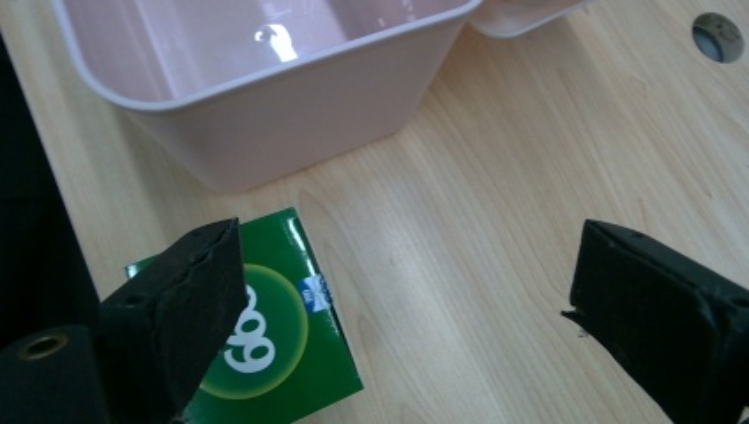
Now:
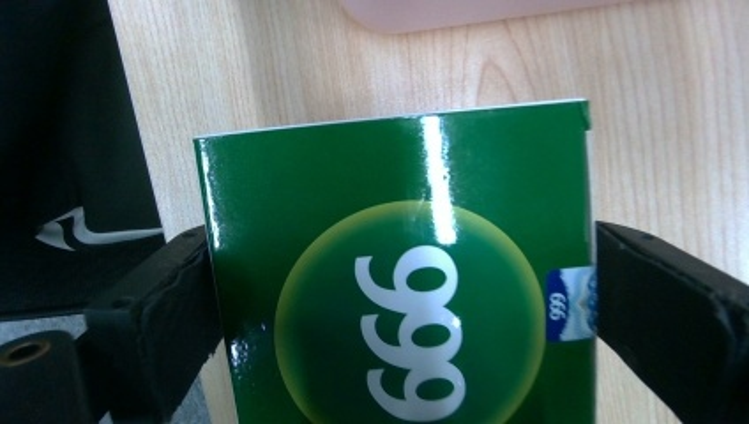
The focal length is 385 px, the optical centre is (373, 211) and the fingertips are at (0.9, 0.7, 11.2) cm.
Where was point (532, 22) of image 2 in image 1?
[320, 165]
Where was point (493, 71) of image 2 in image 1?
[305, 195]
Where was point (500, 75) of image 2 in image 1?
[310, 196]
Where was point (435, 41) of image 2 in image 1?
[268, 189]
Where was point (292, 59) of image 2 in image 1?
[186, 219]
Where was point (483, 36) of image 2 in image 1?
[294, 179]
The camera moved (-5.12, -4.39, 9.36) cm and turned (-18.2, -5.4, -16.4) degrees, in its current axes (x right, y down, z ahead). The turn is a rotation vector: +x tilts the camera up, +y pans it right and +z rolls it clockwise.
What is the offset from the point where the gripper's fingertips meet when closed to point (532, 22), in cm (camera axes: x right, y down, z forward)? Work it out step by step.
Same point in image 1: (320, 165)
Lens distortion: small
Without the rotation = (320, 165) rotated by (18.2, 5.4, 16.4) degrees = (388, 24)
Disparity in x = 388 − 532 = -144 px
Pixels from centre = 388 − 373 = 15 px
Depth = (focal length × move right − pixels from centre × move ahead) ÷ disparity = (385 × (-5.12) − 15 × 9.36) ÷ (-144) = (-1971.2 − 140.4) ÷ (-144) = -2111.6 ÷ (-144) = 14.7 cm
Right of the camera = (x − centre x) × depth ÷ focal length = (532 − 373) × 14.7 ÷ 385 = 6.1 cm
Down from the camera = (y − centre y) × depth ÷ focal length = (22 − 211) × 14.7 ÷ 385 = -7.2 cm
From the fingertips = (right, down, depth) − fingertips = (6.1, -7.2, 14.7) − (0.9, 0.7, 11.2) = (5.2, -7.9, 3.5) cm
Between the fingers? no
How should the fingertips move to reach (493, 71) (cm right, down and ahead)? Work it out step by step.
Same point in image 1: (305, 195)
Lens distortion: small
Without the rotation = (305, 195) rotated by (18.2, 5.4, 16.4) degrees = (364, 54)
Disparity in x = 364 − 493 = -129 px
Pixels from centre = 364 − 373 = -9 px
Depth = (focal length × move right − pixels from centre × move ahead) ÷ disparity = (385 × (-5.12) − (-9) × 9.36) ÷ (-129) = (-1971.2 − (-84.24)) ÷ (-129) = -1886.96 ÷ (-129) = 14.6 cm
Right of the camera = (x − centre x) × depth ÷ focal length = (493 − 373) × 14.6 ÷ 385 = 4.6 cm
Down from the camera = (y − centre y) × depth ÷ focal length = (71 − 211) × 14.6 ÷ 385 = -5.3 cm
From the fingertips = (right, down, depth) − fingertips = (4.6, -5.3, 14.6) − (0.9, 0.7, 11.2) = (3.7, -6.0, 3.4) cm
Between the fingers? no
